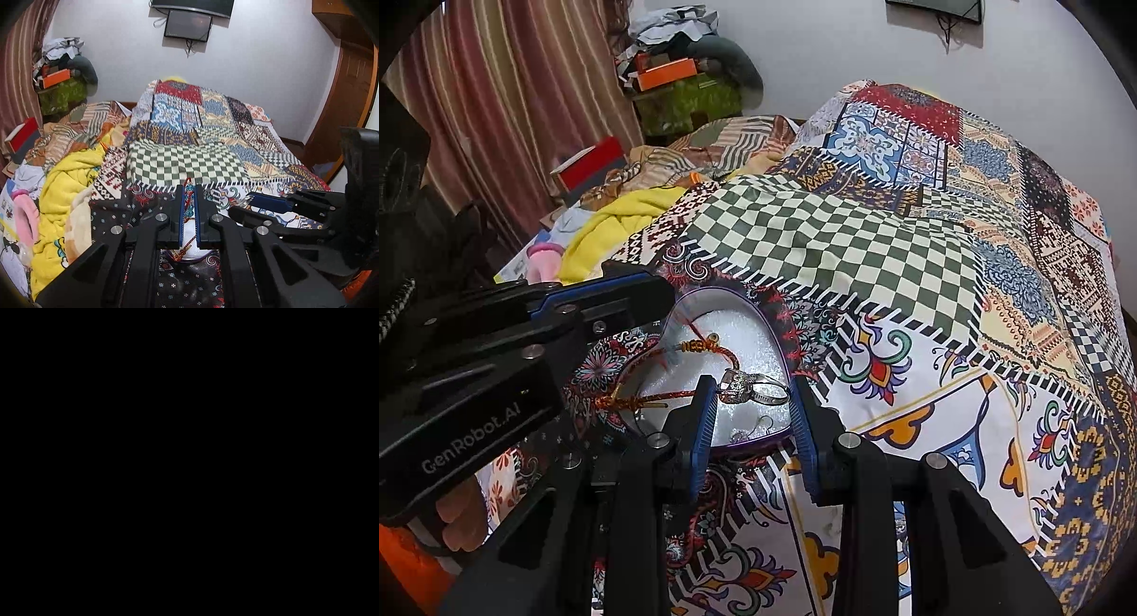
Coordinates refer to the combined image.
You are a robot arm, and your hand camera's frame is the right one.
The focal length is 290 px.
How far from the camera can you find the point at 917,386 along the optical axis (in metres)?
0.139

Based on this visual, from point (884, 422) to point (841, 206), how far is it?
189mm

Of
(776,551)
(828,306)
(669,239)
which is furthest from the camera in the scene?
(669,239)

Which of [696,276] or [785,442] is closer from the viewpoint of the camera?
[785,442]

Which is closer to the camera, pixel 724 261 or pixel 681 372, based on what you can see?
pixel 681 372

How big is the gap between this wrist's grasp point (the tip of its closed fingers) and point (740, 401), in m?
0.018

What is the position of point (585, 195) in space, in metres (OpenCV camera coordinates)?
(-0.463, -0.333, 0.694)

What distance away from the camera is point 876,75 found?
894 mm

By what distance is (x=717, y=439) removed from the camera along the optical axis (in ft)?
0.429

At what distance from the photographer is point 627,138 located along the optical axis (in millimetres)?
1381

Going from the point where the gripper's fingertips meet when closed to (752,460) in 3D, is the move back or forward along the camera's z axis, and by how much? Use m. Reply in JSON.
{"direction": "forward", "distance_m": 0.020}

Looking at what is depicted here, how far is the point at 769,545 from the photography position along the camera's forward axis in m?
0.117

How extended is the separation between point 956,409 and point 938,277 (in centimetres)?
9.2

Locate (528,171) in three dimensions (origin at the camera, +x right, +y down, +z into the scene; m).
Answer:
(-1.158, -0.747, 1.076)

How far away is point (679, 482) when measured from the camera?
0.065m

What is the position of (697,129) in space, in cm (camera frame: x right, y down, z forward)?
(-20.6, -73.9, 100.2)

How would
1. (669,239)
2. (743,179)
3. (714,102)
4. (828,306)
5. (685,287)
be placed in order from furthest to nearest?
(714,102)
(743,179)
(669,239)
(685,287)
(828,306)

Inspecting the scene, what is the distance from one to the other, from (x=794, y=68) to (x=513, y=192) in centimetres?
157.3

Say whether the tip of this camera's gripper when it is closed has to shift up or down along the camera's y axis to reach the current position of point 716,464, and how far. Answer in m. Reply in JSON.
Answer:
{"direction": "down", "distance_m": 0.049}

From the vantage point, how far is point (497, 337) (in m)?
0.060

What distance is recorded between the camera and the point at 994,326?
146 mm

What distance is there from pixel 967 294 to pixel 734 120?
3.353ft

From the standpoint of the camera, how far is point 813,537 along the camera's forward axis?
0.383 ft

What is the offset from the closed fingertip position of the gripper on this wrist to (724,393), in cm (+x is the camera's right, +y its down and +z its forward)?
(-1.3, 0.5, 2.0)

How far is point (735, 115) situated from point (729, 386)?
172.6 centimetres

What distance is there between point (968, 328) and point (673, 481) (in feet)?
0.606

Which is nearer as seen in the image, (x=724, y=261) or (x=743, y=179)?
(x=724, y=261)
